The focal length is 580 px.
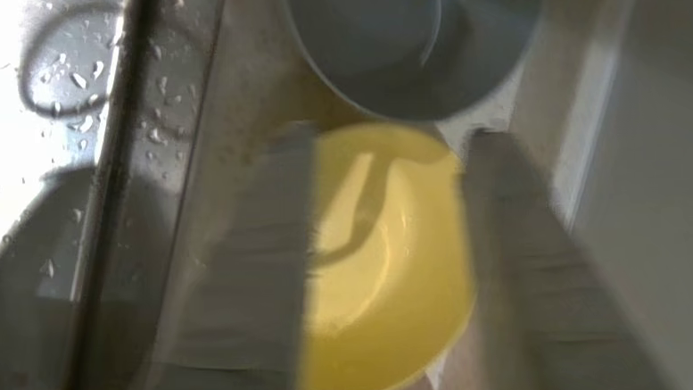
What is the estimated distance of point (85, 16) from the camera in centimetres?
40.9

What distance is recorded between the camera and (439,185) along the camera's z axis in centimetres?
31.9

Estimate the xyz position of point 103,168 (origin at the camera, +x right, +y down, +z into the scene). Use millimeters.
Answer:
(-185, -20, 433)

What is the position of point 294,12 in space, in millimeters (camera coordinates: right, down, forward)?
(-25, -86, 269)

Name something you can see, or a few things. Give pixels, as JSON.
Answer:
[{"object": "yellow-green bowl", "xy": [385, 259]}, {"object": "counter", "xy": [243, 99]}]

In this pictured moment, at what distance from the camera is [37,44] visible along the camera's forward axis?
0.401 m

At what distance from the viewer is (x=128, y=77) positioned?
0.425 metres

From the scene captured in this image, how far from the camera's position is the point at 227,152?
273mm

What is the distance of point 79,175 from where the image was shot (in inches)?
16.91

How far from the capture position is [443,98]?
0.980ft

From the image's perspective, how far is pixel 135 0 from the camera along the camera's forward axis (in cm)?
41.7
